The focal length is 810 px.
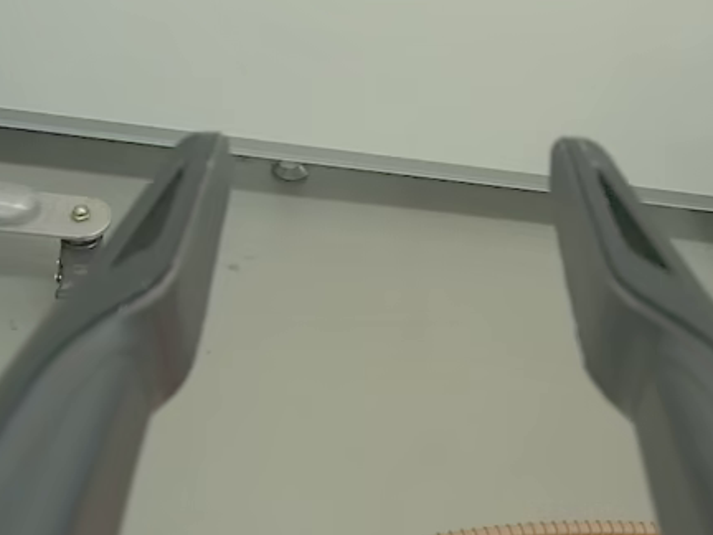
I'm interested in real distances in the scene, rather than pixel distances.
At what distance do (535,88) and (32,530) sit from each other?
2.467ft

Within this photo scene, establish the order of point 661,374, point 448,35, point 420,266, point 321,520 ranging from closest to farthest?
point 661,374 → point 321,520 → point 448,35 → point 420,266

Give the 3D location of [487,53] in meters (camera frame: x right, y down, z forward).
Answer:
(0.126, -0.203, 0.737)

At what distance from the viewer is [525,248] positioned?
89.2cm

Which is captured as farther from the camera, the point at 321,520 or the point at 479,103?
the point at 479,103

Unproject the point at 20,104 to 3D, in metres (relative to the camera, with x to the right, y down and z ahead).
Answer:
(-0.324, -0.158, 0.762)

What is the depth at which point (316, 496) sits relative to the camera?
638 millimetres

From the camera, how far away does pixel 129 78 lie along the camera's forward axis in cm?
74.4

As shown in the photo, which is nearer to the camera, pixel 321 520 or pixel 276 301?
pixel 321 520

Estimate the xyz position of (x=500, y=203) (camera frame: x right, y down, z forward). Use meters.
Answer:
(0.174, -0.077, 0.943)

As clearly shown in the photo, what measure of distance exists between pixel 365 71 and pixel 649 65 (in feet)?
0.905

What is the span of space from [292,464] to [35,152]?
1.452ft

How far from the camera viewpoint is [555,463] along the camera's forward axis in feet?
2.290

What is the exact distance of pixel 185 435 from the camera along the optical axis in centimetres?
65.6

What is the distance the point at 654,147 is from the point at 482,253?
212 mm

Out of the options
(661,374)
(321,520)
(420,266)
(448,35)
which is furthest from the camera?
(420,266)

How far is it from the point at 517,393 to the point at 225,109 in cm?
38.6

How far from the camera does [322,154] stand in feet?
2.668

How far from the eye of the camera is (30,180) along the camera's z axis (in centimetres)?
82.3

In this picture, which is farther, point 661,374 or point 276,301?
point 276,301

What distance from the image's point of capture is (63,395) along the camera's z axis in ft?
0.254

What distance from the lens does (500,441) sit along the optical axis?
2.307 feet
